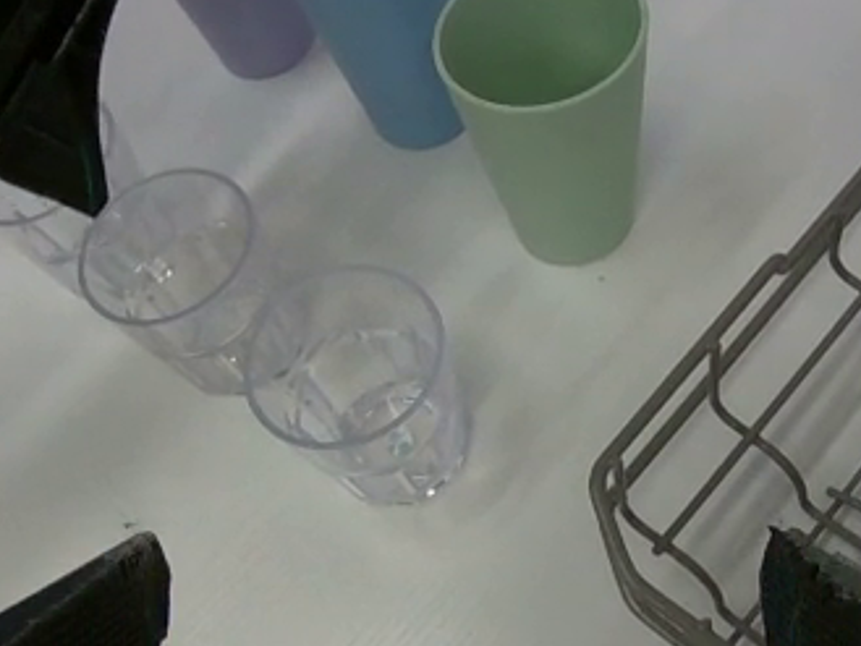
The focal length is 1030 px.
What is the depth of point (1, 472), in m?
0.522
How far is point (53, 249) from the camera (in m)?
0.529
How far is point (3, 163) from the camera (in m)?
0.394
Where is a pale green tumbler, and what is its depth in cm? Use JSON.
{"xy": [543, 35], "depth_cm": 45.4}
